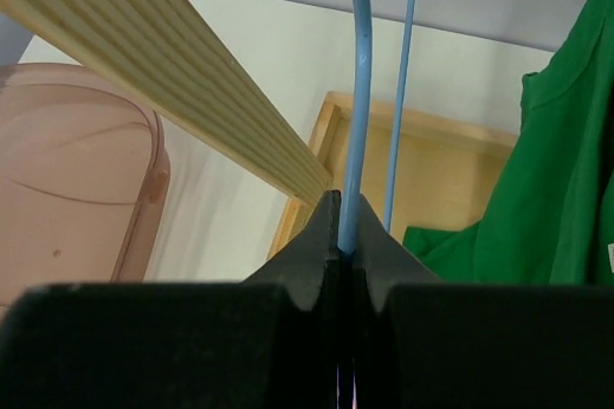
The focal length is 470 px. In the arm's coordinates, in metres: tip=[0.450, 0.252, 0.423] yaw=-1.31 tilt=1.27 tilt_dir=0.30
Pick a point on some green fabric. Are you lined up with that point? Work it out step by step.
Green fabric: at (547, 229)
Going straight down, the gripper lands at: (391, 294)
Gap right in the picture ≈ 0.128 m
Gap up in the picture ≈ 0.033 m
Picture right, in the arm's axes = (cos(yaw), sin(yaw)) = (cos(-1.31), sin(-1.31)) = (0.258, -0.966)
Picture up, in the arm's axes = (-sin(yaw), cos(yaw)) = (0.966, 0.258)
Move = gap right · picture right + gap up · picture up = 0.128 · (0.258, -0.966) + 0.033 · (0.966, 0.258) = (0.065, -0.115) m
Goal = tip + move = (0.450, 0.252) + (0.065, -0.115) = (0.515, 0.137) m
Distance to move = √(0.065² + (-0.115)²) = 0.132 m
Lined up (within 0.02 m)? 0.132 ≥ 0.02, so no
